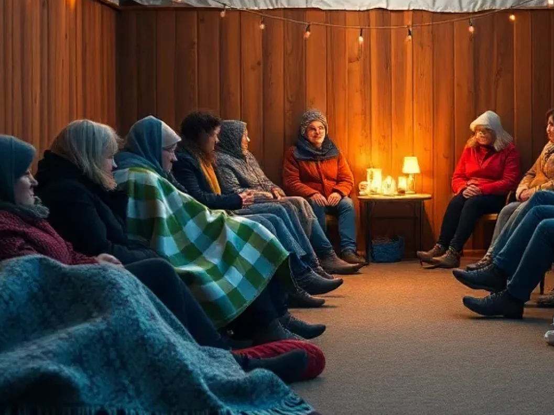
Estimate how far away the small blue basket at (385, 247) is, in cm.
821.1
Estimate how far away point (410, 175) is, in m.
8.398
